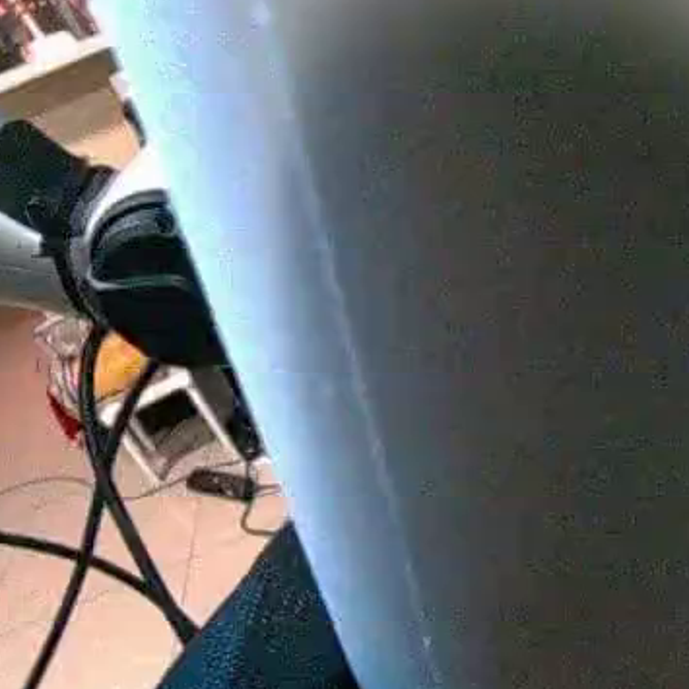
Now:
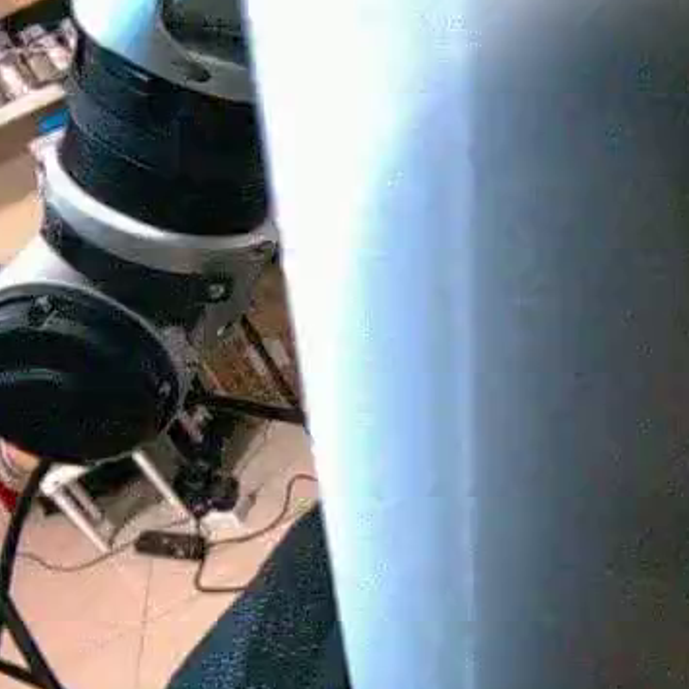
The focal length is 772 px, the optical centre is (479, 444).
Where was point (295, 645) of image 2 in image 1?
on the gripper
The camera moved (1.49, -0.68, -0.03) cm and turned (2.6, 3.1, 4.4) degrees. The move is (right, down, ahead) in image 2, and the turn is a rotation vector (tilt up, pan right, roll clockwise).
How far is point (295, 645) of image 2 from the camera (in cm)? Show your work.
Match in image 1: it moves with the camera, so can't triangulate
Depth by eye ≈ 7.0 cm
